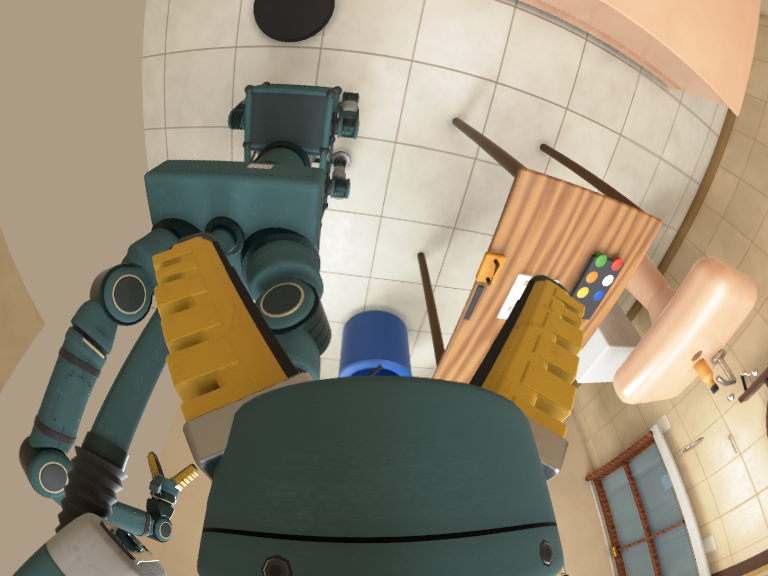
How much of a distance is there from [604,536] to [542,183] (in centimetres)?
279.4

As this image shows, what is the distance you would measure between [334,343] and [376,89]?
165.3 centimetres

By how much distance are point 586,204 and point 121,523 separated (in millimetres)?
1321

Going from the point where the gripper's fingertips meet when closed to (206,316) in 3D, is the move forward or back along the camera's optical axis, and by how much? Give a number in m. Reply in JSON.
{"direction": "back", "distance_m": 0.049}

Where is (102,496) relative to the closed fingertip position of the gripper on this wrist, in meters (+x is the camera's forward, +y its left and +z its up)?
(0.071, 0.282, -0.212)

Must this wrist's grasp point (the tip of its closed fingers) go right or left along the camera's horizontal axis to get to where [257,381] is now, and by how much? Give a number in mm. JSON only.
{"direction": "left", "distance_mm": 22}

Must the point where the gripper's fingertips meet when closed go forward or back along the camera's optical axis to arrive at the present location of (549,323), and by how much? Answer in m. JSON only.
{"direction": "back", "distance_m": 0.028}

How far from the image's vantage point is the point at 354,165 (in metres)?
1.48

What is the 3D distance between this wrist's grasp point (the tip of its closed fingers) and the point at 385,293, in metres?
1.86

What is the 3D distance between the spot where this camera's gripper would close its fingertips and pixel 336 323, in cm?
205.4

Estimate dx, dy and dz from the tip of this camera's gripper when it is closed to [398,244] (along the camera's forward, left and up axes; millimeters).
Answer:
(1648, -83, 238)

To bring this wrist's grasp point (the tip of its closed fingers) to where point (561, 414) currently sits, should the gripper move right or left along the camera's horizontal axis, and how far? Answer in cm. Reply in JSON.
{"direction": "right", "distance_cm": 4.6}

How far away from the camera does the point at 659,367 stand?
1012mm

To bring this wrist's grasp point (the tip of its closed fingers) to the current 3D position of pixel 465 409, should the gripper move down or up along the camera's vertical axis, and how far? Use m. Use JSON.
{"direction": "down", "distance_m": 0.018}

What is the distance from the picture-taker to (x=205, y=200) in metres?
0.55

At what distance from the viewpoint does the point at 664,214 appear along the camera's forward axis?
1600 mm

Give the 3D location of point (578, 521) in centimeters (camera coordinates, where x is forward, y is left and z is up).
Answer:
(175.4, -152.7, -183.3)

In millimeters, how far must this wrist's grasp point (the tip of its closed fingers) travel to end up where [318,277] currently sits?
470

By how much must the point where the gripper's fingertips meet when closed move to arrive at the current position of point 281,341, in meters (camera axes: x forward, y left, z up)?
(0.324, 0.143, -0.077)

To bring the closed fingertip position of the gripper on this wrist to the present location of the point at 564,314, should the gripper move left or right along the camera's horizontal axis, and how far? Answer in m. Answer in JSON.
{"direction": "right", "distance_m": 0.063}
